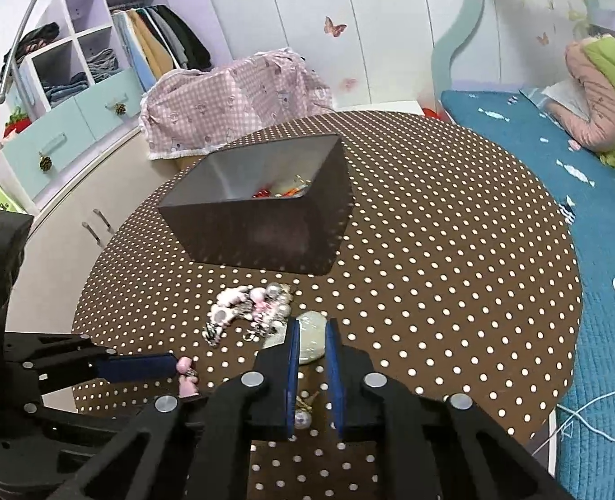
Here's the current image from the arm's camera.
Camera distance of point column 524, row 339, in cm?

12.2 cm

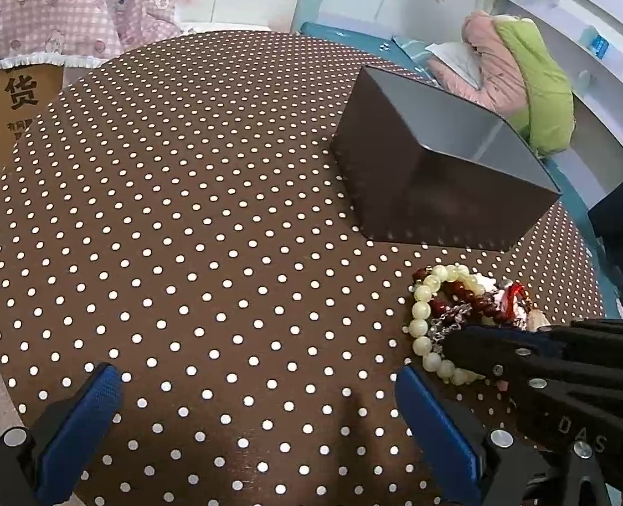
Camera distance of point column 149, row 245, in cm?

15.0 cm

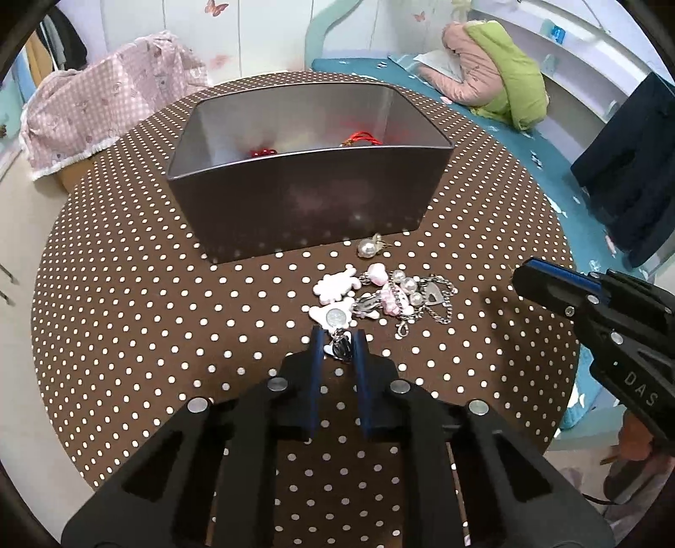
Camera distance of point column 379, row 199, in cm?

13.6 cm

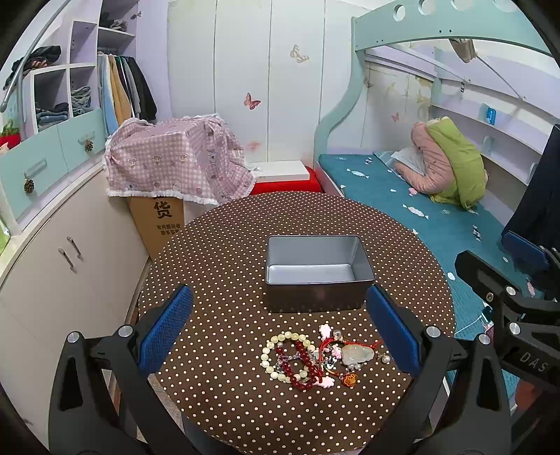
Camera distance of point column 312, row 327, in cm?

27.1 cm

